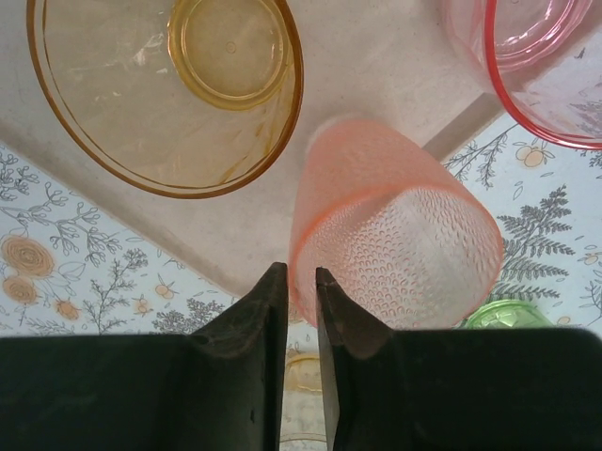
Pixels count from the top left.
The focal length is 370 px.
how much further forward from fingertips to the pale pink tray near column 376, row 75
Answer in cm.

Roughly 10.1 cm.

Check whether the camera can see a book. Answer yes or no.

No.

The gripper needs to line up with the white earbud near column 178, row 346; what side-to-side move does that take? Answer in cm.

Can't see any white earbud.

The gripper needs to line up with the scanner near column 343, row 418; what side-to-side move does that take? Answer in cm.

Not in frame.

